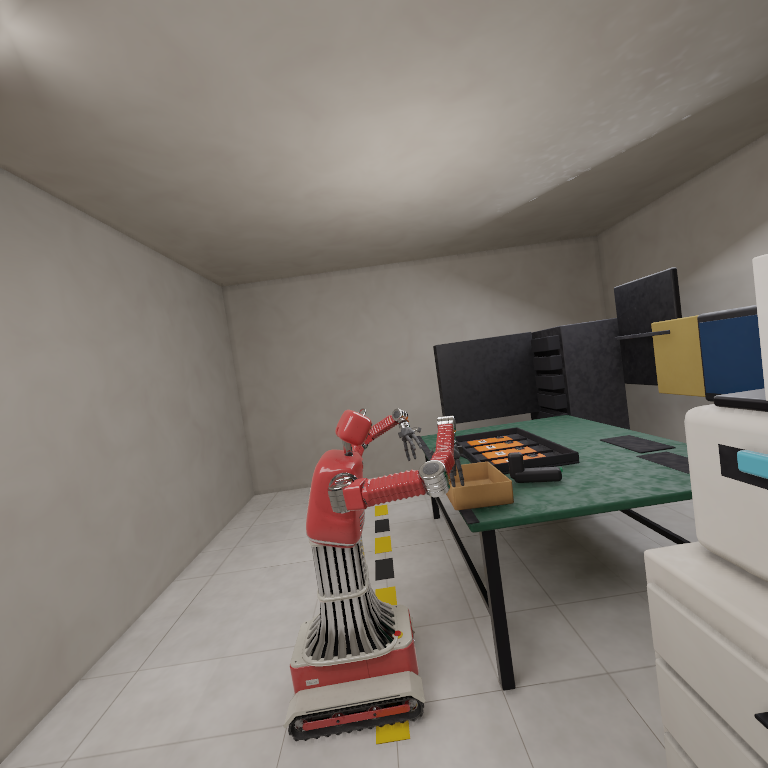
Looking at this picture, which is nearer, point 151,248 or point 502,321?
point 151,248

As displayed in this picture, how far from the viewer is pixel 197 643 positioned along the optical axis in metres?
2.103

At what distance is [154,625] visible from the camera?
7.640ft

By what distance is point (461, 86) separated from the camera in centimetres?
180.4

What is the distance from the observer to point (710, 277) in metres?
3.309

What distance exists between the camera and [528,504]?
1.570 metres

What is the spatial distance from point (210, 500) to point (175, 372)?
1.288m

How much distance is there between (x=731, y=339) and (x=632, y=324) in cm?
115.8

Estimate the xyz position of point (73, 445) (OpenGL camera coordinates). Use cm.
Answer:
(-177.5, -35.1, -211.8)

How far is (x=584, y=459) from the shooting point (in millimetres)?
2054

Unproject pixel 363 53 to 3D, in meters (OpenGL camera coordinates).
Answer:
(-0.085, 1.371, -1.537)

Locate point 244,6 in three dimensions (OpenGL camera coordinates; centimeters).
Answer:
(-48.1, 130.3, -127.9)

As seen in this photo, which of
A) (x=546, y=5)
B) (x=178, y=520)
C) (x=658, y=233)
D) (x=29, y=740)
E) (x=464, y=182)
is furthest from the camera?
(x=658, y=233)

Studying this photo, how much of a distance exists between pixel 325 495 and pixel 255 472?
3659mm

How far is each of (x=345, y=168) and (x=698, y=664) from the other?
273.1cm

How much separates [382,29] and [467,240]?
2.956m

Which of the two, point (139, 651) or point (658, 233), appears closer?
point (139, 651)

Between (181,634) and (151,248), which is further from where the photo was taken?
(151,248)

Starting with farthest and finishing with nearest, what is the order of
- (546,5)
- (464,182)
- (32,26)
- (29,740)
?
1. (464,182)
2. (29,740)
3. (546,5)
4. (32,26)

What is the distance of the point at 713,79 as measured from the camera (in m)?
2.019

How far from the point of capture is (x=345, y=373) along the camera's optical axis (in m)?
4.766

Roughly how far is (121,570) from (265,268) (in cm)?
312.0

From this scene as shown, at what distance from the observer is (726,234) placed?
3111 millimetres
